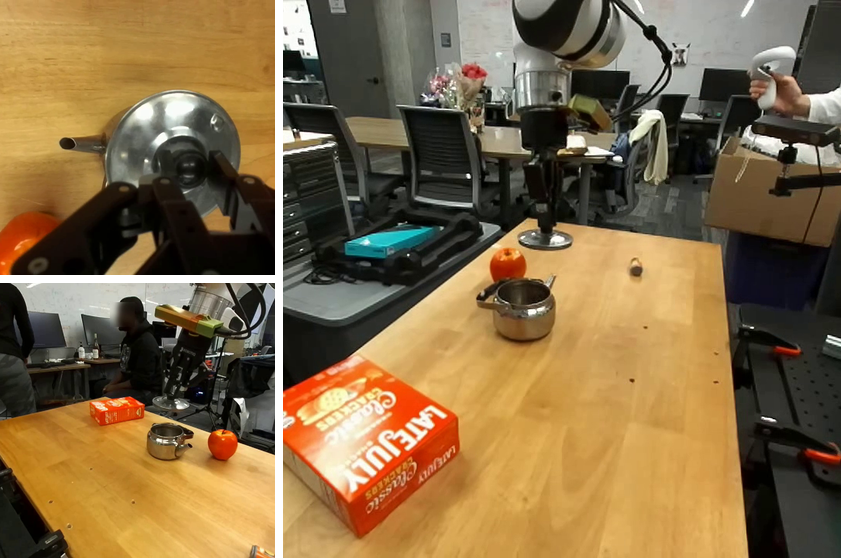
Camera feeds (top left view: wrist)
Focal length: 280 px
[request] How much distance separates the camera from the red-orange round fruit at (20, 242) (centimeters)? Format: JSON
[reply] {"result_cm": 27.3}
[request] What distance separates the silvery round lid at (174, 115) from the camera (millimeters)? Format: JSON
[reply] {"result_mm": 183}
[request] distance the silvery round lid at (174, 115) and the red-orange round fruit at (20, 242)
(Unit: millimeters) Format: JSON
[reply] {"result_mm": 201}
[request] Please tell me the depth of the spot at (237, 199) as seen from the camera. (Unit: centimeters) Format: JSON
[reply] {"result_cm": 12.5}
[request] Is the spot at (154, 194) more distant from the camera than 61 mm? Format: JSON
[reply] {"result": true}
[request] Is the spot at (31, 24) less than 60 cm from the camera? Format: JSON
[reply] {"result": true}
